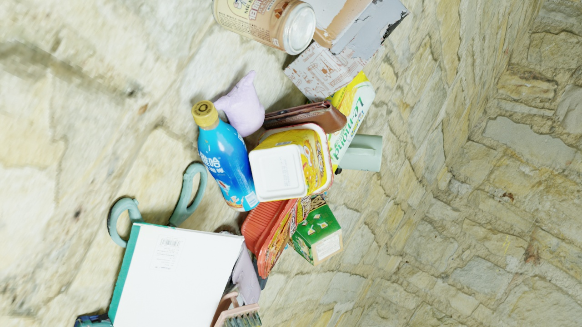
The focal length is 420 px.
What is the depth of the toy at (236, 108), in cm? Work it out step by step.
Edge pixels: (214, 107), (255, 72)
True span ≈ 7.7 cm
Span in pixels = √((255 - 214)² + (107 - 72)²) = 54 px
Distance = focal length · true span / span in pixels = 420 · 7.7 / 54 = 59.9 cm
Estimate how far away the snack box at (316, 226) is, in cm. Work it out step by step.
Edge pixels: (312, 197), (339, 252)
True span ≈ 13.6 cm
Span in pixels = √((339 - 312)² + (252 - 197)²) = 61 px
Distance = focal length · true span / span in pixels = 420 · 13.6 / 61 = 93.6 cm
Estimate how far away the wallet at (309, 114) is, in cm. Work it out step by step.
Edge pixels: (265, 114), (346, 119)
True span ≈ 13.6 cm
Span in pixels = √((346 - 265)² + (119 - 114)²) = 81 px
Distance = focal length · true span / span in pixels = 420 · 13.6 / 81 = 70.5 cm
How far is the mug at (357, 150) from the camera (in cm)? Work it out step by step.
Edge pixels: (338, 164), (380, 163)
True span ≈ 9.3 cm
Span in pixels = √((380 - 338)² + (164 - 163)²) = 42 px
Distance = focal length · true span / span in pixels = 420 · 9.3 / 42 = 93.0 cm
